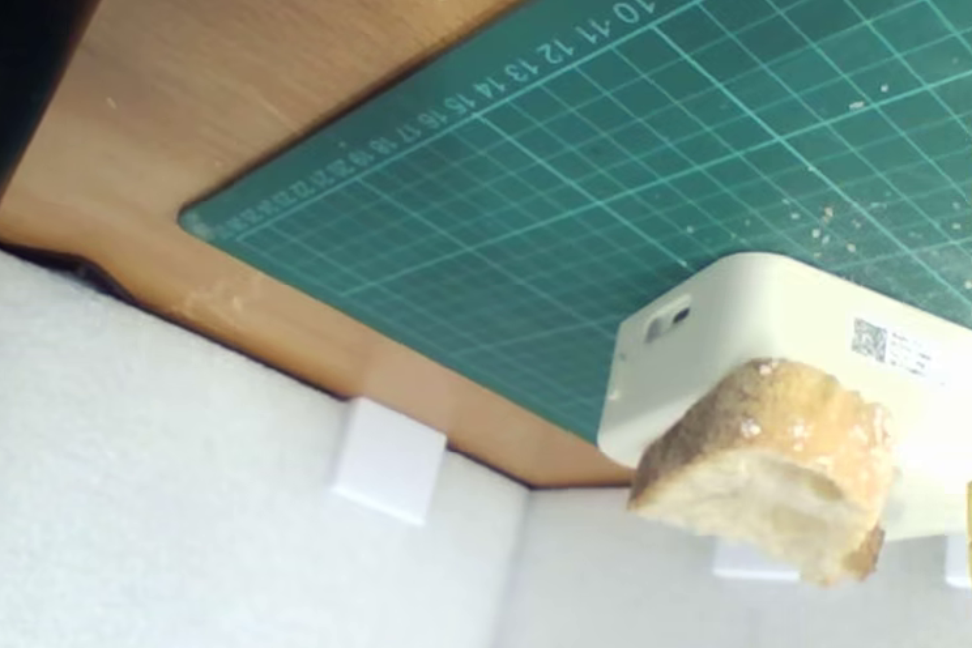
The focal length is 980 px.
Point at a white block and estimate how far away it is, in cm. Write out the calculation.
Pixel: (388, 459)
Edge pixels: (369, 506), (404, 416)
Size in the image = √((404 − 369)² + (506 − 416)²) = 97 px
Real size ≈ 6.2 cm
Distance from the camera = focal length × real size ÷ size in the image = 980 × 6.2 ÷ 97 = 62.6 cm
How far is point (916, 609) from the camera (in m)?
0.47
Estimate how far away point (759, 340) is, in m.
0.33
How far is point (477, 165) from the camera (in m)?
0.34
